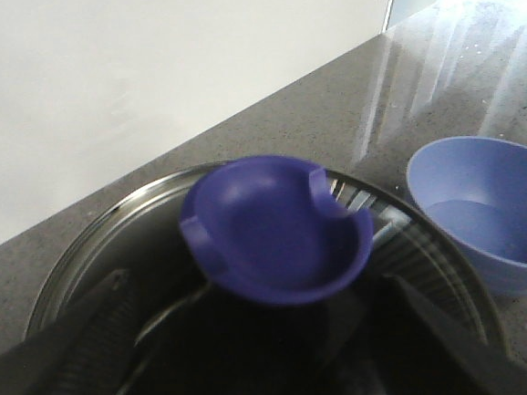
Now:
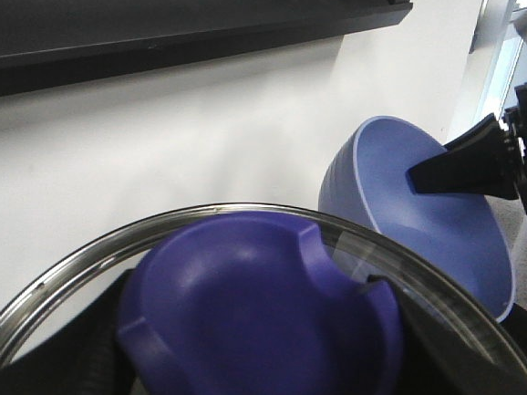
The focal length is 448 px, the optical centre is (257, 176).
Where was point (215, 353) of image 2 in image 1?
moved
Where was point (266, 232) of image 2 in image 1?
moved
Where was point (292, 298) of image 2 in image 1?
moved
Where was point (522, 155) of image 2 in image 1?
out of view
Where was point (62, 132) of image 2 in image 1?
out of view
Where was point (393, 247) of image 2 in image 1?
moved
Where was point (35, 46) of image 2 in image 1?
out of view
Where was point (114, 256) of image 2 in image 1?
moved
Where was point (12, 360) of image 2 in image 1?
on the gripper
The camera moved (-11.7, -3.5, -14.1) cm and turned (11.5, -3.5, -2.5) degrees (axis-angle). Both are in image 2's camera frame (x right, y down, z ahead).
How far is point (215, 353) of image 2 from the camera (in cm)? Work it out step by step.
Same point in image 1: it moved, so can't triangulate
Depth ≈ 10.1 cm
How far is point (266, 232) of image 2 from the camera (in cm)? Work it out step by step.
Same point in image 1: it moved, so can't triangulate
Depth ≈ 11.9 cm
